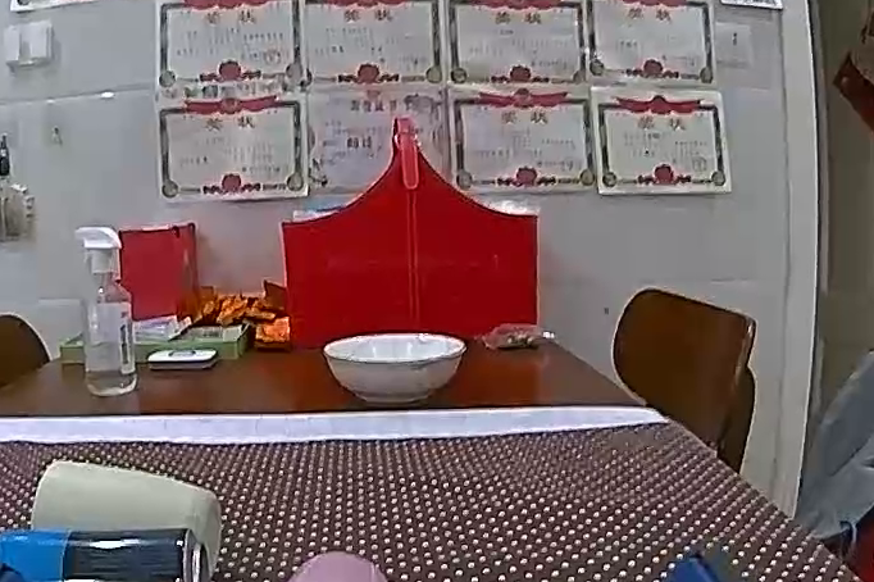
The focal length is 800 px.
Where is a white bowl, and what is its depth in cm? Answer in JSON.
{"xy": [391, 364], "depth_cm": 87.7}
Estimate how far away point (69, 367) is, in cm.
116.6
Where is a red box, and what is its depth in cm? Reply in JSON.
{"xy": [412, 285], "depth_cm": 125.9}
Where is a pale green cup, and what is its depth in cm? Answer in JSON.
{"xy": [123, 504], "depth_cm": 44.1}
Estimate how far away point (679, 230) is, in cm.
143.4
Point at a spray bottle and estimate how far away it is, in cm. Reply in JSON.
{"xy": [107, 330], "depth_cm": 99.5}
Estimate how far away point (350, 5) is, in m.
1.38
